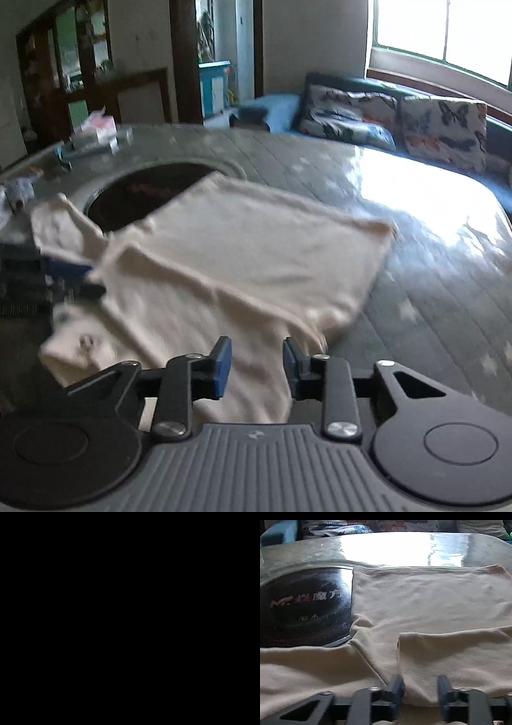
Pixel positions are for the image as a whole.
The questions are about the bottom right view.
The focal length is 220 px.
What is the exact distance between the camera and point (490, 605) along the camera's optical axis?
28.4 cm

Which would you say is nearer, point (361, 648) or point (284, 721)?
point (284, 721)

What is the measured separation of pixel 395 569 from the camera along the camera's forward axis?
37.7 centimetres

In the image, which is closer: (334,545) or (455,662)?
(455,662)

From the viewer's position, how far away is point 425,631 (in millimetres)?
237

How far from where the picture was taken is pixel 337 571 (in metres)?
0.38

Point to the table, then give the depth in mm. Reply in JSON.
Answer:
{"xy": [477, 547], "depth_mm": 542}

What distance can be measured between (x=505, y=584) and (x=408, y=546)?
0.25m

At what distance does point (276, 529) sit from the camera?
1.32 metres

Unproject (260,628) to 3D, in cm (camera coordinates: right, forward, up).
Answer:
(-16.1, 24.9, -0.8)

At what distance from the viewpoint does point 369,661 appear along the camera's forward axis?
18.9cm

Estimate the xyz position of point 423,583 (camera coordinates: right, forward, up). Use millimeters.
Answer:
(58, 335, 60)

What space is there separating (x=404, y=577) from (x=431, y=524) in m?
1.86

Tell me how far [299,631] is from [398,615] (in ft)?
0.40

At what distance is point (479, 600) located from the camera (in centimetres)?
29.6

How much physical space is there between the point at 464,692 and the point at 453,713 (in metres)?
0.01

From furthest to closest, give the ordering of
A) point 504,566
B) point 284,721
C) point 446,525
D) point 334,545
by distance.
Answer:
point 446,525 > point 334,545 > point 504,566 > point 284,721

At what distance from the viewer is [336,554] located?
0.45 meters
